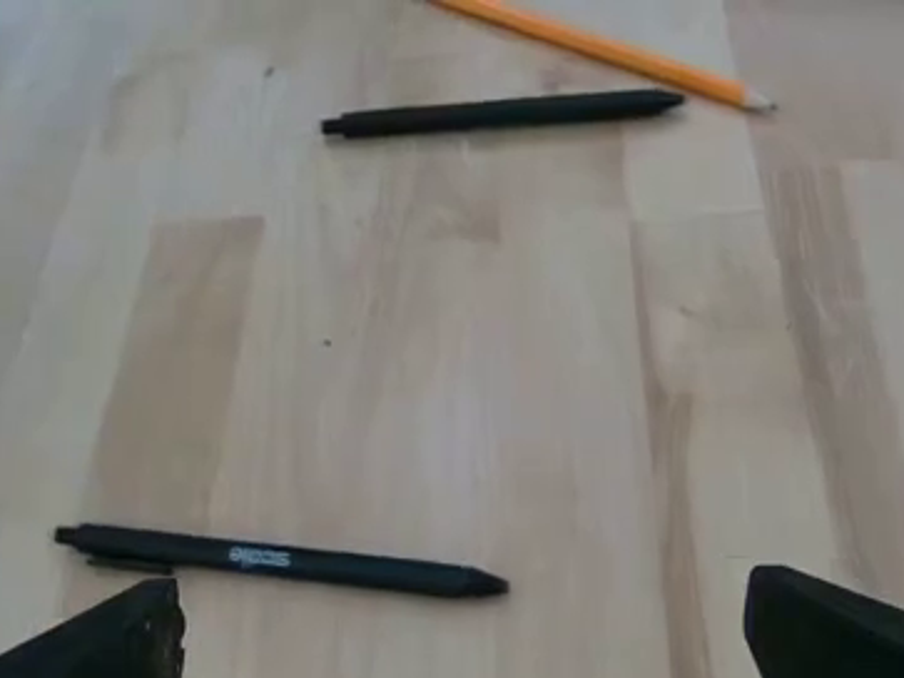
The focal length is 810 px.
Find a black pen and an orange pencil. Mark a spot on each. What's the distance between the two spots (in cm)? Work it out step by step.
Black pen: pixel (135, 549), depth ≈ 25.5 cm
Orange pencil: pixel (671, 73), depth ≈ 31.9 cm
Difference in the image plane ≈ 26.5 cm
Depth difference = 31.9 - 25.5 = 6.4 cm
Total distance = √(difference in the image plane² + depth difference²) = √(26.5² + 6.4²) = 27.3 cm
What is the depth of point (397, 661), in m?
0.229
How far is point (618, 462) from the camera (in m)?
0.246
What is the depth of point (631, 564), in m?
0.230
